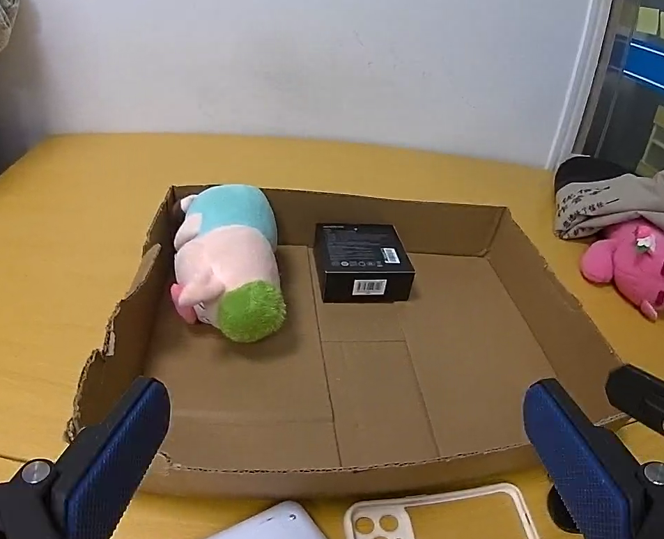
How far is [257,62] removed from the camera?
2.768ft

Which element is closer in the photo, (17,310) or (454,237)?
(17,310)

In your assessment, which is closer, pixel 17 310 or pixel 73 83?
pixel 17 310

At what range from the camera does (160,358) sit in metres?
0.374

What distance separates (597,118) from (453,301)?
89.2cm

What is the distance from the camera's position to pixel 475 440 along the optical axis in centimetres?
34.6

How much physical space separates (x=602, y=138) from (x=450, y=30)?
0.563 meters

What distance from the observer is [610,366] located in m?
0.345

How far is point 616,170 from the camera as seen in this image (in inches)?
31.61

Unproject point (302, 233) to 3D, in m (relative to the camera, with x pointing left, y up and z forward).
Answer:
(0.038, 0.046, 0.550)

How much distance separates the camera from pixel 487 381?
40.7cm

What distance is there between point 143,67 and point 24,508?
3.153 ft

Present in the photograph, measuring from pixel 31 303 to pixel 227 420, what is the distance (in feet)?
0.920

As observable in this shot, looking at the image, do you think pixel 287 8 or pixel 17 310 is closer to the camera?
pixel 17 310

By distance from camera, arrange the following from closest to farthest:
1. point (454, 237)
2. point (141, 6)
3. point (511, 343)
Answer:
point (511, 343), point (454, 237), point (141, 6)

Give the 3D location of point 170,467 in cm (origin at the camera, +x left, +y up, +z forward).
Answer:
(9.3, -11.4, 21.4)

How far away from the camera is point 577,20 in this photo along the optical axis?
0.844 metres

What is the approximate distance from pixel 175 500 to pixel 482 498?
0.243m

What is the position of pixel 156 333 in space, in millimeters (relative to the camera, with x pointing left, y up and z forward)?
(174, -64, 397)

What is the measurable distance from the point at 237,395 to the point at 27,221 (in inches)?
18.20

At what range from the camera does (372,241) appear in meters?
0.510

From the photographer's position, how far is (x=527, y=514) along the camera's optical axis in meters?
0.284

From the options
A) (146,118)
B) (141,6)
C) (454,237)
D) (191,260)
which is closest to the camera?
(191,260)
